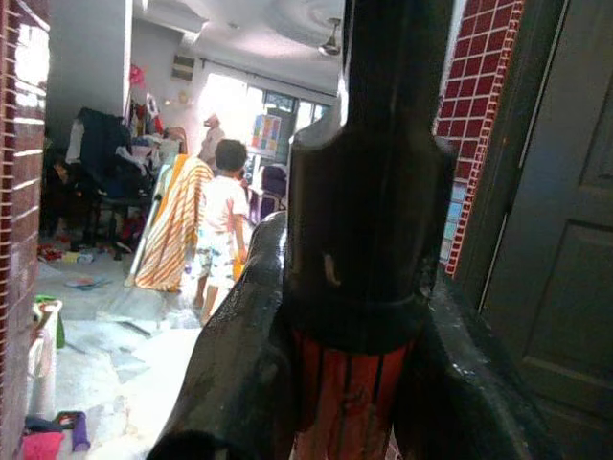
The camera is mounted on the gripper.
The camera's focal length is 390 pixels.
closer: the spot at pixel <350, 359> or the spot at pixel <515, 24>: The spot at pixel <350, 359>.
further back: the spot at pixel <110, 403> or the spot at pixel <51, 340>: The spot at pixel <110, 403>.
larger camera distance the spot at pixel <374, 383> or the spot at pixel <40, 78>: The spot at pixel <40, 78>.
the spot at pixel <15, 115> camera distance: 556 mm.
